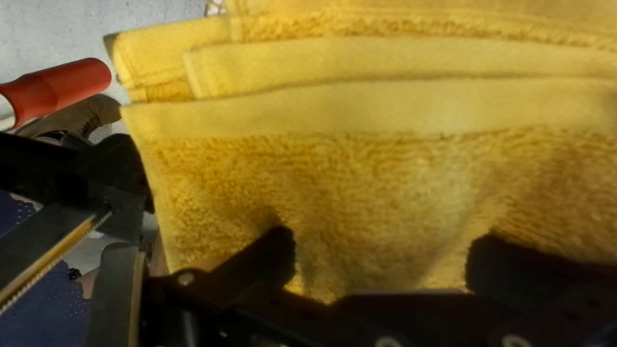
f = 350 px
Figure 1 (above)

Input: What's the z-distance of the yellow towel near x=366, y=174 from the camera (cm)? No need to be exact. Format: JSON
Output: {"answer_cm": 12}
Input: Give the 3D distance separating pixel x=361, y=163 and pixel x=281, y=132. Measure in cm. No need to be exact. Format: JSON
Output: {"answer_cm": 3}
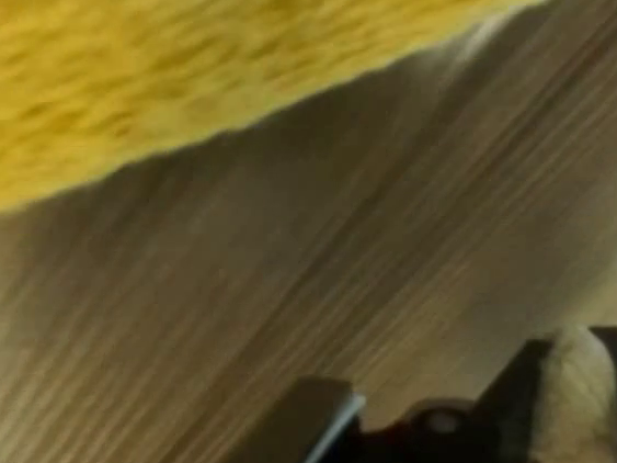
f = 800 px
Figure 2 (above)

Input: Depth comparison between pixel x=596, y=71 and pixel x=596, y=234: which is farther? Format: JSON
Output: {"answer": "pixel x=596, y=234"}
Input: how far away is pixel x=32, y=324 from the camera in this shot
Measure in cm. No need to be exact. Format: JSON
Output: {"answer_cm": 16}
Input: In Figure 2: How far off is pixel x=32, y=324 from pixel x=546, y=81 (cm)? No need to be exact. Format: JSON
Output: {"answer_cm": 11}
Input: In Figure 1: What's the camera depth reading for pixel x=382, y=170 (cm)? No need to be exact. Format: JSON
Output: {"answer_cm": 12}
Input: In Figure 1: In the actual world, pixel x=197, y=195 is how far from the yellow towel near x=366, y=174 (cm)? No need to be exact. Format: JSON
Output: {"answer_cm": 6}
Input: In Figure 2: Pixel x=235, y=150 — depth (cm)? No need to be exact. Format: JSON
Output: {"answer_cm": 14}
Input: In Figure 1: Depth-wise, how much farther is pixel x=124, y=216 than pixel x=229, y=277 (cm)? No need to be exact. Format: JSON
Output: {"answer_cm": 3}
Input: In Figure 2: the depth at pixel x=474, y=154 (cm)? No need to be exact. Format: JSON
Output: {"answer_cm": 16}
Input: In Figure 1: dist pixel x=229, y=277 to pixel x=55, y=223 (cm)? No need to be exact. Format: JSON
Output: {"answer_cm": 6}
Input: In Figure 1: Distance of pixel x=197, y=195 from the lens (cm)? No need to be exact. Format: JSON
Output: {"answer_cm": 13}
